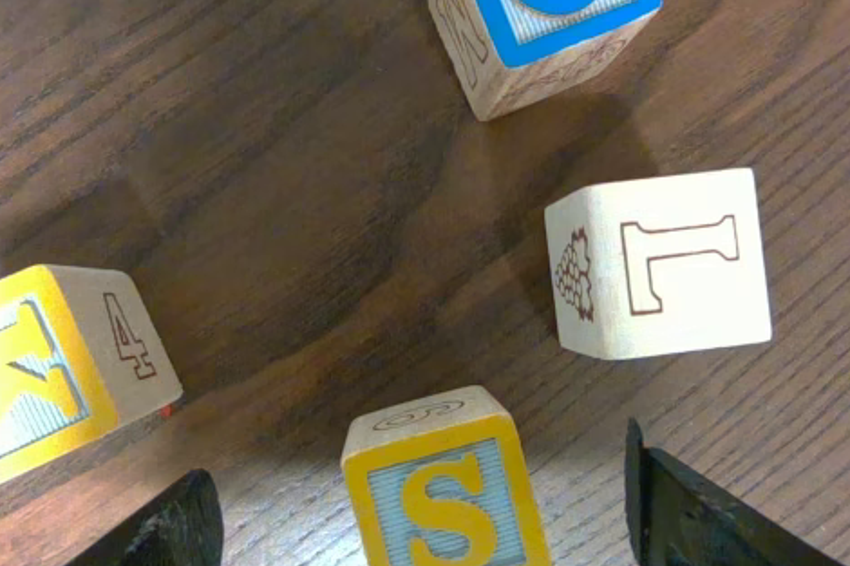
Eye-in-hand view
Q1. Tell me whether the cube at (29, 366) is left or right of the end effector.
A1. Left

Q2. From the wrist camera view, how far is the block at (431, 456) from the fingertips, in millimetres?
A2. 10mm

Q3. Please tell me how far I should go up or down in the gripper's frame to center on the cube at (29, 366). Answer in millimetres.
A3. Up: 22mm

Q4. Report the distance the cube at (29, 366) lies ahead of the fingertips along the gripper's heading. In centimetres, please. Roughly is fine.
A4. 1cm

